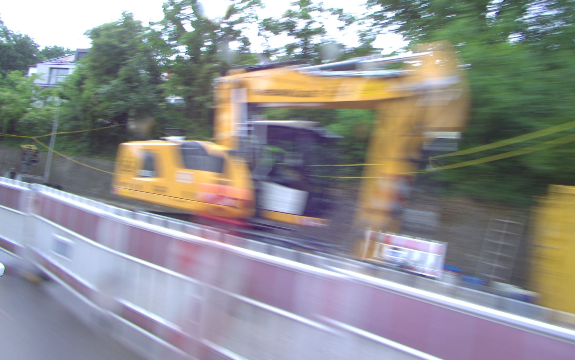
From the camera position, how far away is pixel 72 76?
17105 millimetres

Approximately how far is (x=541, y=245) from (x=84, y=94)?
18264mm

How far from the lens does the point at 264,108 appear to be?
577 centimetres

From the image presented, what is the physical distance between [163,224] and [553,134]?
8.41m

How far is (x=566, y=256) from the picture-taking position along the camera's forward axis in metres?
4.89

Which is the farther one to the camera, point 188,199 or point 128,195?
point 128,195

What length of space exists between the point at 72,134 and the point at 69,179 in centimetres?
327

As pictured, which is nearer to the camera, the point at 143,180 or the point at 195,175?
the point at 195,175

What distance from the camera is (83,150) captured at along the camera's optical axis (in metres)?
16.3

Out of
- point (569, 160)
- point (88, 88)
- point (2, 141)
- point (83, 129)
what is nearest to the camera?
point (569, 160)

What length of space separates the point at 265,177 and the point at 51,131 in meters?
18.7

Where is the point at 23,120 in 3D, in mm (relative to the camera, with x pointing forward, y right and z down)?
(17634, -15062, -3249)

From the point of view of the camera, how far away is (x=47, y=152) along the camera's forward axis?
57.4ft

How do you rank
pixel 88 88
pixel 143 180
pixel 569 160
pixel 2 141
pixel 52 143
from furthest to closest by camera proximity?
pixel 2 141 > pixel 52 143 > pixel 88 88 > pixel 569 160 > pixel 143 180

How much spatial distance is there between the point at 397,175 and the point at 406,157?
0.83ft

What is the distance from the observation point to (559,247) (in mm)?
4907

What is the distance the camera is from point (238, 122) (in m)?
5.46

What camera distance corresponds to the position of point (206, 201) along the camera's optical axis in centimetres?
462

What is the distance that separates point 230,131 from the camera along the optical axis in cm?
577

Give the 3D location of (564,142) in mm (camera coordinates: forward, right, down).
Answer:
(6929, 6351, -809)

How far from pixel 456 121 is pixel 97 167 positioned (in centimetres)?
1709

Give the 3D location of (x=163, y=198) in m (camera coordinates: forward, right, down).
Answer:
(5.19, -2.11, 0.31)
